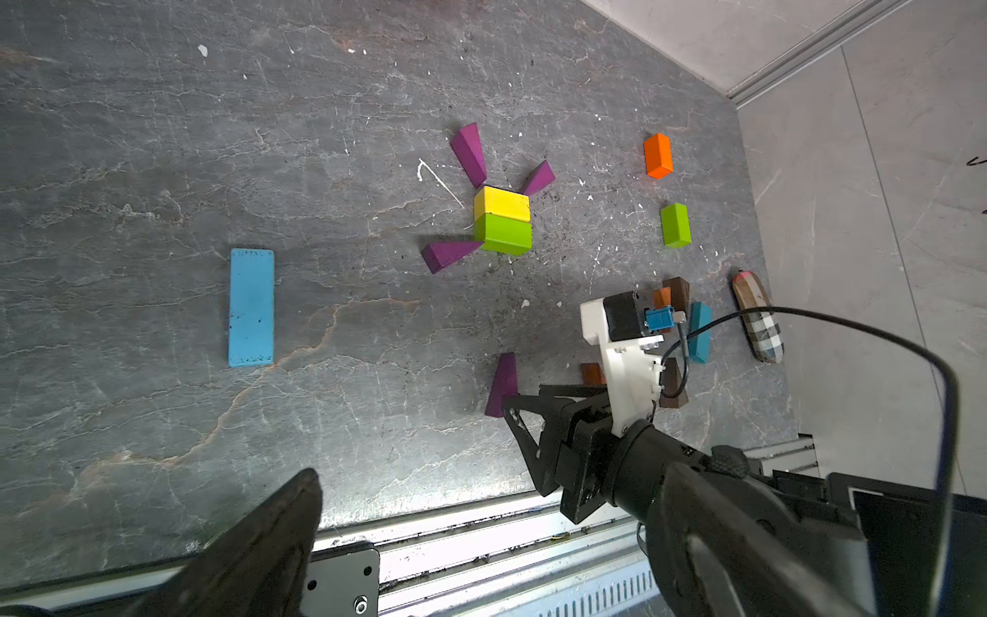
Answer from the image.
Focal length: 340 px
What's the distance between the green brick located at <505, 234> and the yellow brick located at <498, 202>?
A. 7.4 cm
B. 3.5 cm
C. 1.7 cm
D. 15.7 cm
B

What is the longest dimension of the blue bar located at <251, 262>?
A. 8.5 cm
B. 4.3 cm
A

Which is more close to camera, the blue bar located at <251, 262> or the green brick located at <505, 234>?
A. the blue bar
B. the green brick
A

